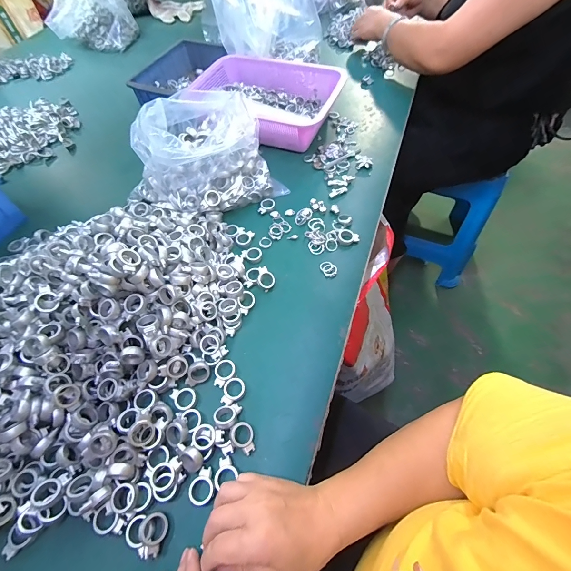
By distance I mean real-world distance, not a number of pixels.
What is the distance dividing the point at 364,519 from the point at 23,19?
2729 mm

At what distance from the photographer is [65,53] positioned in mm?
851

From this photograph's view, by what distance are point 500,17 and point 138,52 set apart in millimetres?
946

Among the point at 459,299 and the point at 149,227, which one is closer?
the point at 149,227

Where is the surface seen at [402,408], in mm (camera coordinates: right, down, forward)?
(389, 411, 1002)

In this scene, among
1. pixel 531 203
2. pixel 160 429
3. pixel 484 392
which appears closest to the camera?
pixel 484 392

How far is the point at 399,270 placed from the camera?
1.225 m

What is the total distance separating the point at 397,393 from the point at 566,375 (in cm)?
57.3

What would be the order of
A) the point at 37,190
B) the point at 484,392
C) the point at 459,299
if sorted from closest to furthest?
the point at 484,392 < the point at 37,190 < the point at 459,299

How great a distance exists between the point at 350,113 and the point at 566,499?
2.388ft

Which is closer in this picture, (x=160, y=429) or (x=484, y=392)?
(x=484, y=392)

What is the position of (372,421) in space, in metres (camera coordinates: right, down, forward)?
(0.139, 0.219, 0.482)

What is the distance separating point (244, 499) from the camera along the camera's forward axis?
0.910 ft

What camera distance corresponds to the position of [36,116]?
2.233 feet

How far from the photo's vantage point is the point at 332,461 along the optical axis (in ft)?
1.416

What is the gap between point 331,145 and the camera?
2.022 ft

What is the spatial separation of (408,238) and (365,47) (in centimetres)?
61.7

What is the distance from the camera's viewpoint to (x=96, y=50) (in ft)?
2.862

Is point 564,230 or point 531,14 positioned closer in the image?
point 531,14

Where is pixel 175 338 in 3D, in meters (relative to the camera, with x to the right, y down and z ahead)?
(-0.140, 0.067, 0.382)

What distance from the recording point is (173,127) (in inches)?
20.08

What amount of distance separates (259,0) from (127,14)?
1.608 ft

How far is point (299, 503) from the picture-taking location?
28.3 cm
